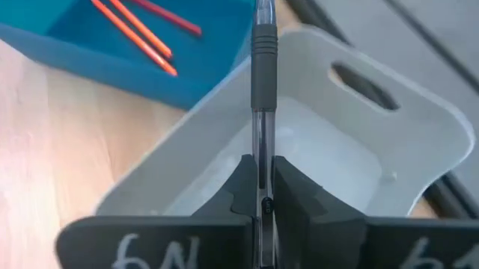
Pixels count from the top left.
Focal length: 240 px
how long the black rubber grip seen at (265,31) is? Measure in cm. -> 3.3
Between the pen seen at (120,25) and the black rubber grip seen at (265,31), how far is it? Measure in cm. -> 24.6
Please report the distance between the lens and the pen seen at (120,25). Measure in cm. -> 27.4
